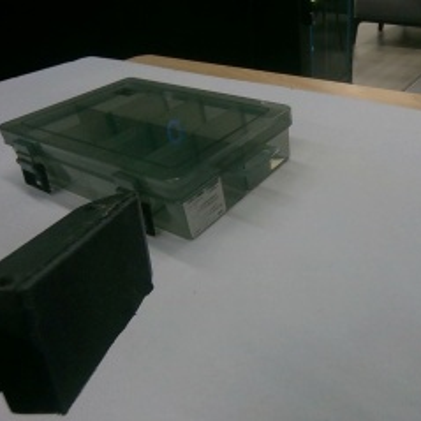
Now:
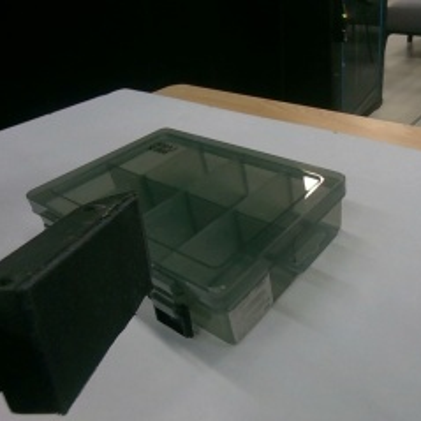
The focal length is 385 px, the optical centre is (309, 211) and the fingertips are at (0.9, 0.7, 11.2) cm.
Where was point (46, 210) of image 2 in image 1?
[18, 138]
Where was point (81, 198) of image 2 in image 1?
[52, 129]
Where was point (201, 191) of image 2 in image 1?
[162, 122]
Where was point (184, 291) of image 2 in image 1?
[144, 189]
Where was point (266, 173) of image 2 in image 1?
[221, 109]
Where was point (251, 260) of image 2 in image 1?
[202, 162]
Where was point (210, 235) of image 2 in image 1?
[168, 149]
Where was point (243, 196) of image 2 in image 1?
[201, 125]
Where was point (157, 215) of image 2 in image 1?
[122, 140]
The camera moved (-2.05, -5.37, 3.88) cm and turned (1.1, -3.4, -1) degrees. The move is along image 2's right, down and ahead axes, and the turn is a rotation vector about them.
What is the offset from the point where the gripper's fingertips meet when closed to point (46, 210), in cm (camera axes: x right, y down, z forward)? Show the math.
In image 1: (18, 138)
Lens distortion: small
Without the rotation = (18, 138) rotated by (-1.1, 3.4, 1) degrees = (54, 144)
Parallax in y = 144 - 210 = -66 px
Pixels from centre = 144 - 211 = -67 px
Depth = (focal length * move down - pixels from centre * move ahead) / parallax = (385 * (-5.37) - (-67) * 3.88) / (-66) = (-2067.45 - (-259.96)) / (-66) = -1807.49 / (-66) = 27.4 cm
Right of the camera ~ -18.9 cm
Down from the camera ~ 0.0 cm
Offset = (right, down, depth) - fingertips = (-18.9, 0.0, 27.4) - (0.9, 0.7, 11.2) = (-19.8, -0.7, 16.2) cm
Between the fingers? no
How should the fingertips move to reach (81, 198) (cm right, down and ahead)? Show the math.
In image 1: (52, 129)
Lens distortion: small
Without the rotation = (52, 129) rotated by (-1.1, 3.4, 1) degrees = (86, 135)
Parallax in y = 135 - 198 = -63 px
Pixels from centre = 135 - 211 = -76 px
Depth = (focal length * move down - pixels from centre * move ahead) / parallax = (385 * (-5.37) - (-76) * 3.88) / (-63) = (-2067.45 - (-294.88)) / (-63) = -1772.57 / (-63) = 28.1 cm
Right of the camera = (x - centre x) * depth / focal length = (81 - 309) * 28.1 / 385 = -16.6 cm
Down from the camera = (y - centre y) * depth / focal length = (198 - 211) * 28.1 / 385 = -0.9 cm
Offset = (right, down, depth) - fingertips = (-16.6, -0.9, 28.1) - (0.9, 0.7, 11.2) = (-17.5, -1.6, 16.9) cm
Between the fingers? no
